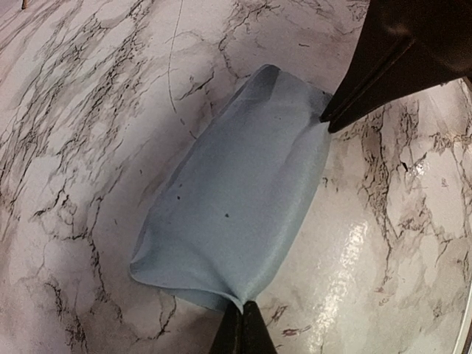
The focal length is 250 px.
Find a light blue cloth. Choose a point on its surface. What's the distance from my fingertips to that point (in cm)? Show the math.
Where the fingertips would meet: at (243, 311), depth ≈ 9.3 cm
Light blue cloth: at (236, 199), depth ≈ 11.2 cm
Forward = object depth - fingertip depth = 11.2 - 9.3 = 1.9 cm
Right of the fingertips ≈ -0.3 cm
Down from the fingertips ≈ -4.5 cm
Distance = √(forward² + right² + down²) = √(1.9² + (-0.3)² + (-4.5)²) = 4.9 cm
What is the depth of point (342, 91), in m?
0.102
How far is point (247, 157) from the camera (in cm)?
12.0
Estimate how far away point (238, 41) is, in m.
0.155
